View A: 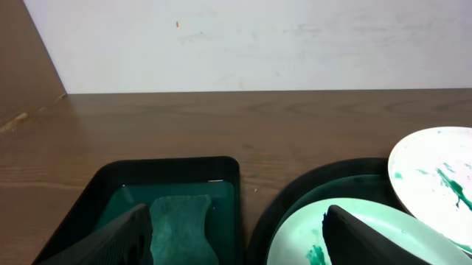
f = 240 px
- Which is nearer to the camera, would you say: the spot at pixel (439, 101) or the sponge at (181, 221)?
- The sponge at (181, 221)
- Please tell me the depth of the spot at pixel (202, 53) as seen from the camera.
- 0.575 m
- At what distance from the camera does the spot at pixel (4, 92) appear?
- 0.514 m
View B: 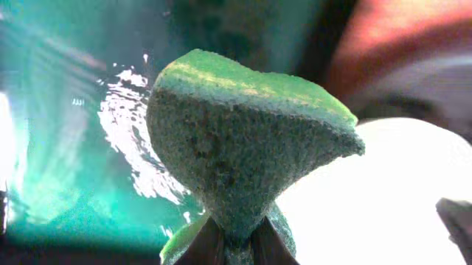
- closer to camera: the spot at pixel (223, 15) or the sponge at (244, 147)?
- The sponge at (244, 147)
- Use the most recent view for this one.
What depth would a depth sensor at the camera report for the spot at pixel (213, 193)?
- 0.075 m
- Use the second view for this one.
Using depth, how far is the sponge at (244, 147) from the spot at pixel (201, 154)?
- 0.014 m
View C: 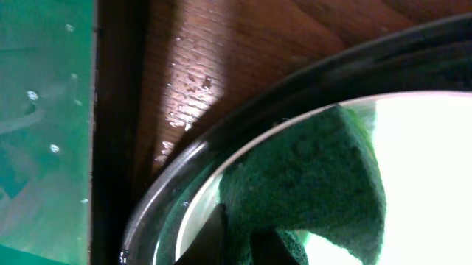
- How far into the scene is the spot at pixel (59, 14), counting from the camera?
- 0.097 m
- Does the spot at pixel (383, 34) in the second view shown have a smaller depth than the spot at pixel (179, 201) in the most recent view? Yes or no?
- No
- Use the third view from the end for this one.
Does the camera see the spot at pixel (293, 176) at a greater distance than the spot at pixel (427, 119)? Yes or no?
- No
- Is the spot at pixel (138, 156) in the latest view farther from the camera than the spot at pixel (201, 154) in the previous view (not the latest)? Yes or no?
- Yes
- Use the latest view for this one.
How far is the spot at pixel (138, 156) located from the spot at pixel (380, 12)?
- 0.123 m
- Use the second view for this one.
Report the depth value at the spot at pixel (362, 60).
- 0.181 m
